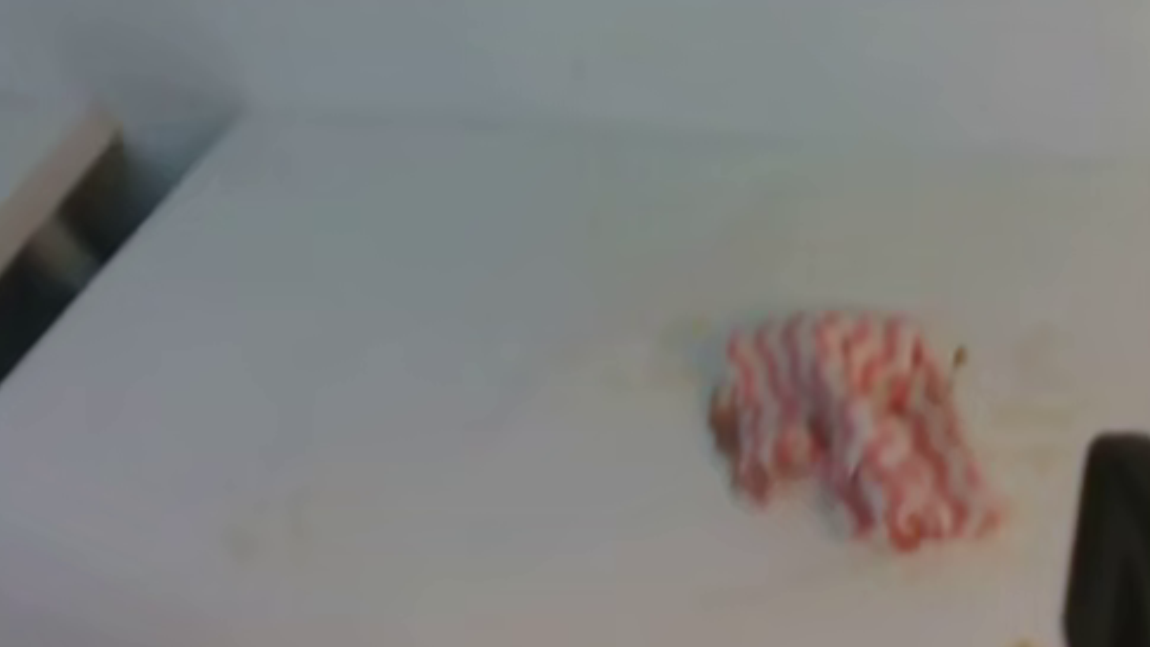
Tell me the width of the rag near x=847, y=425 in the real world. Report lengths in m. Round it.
~0.09 meters.

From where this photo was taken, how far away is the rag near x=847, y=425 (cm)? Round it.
~54 centimeters.

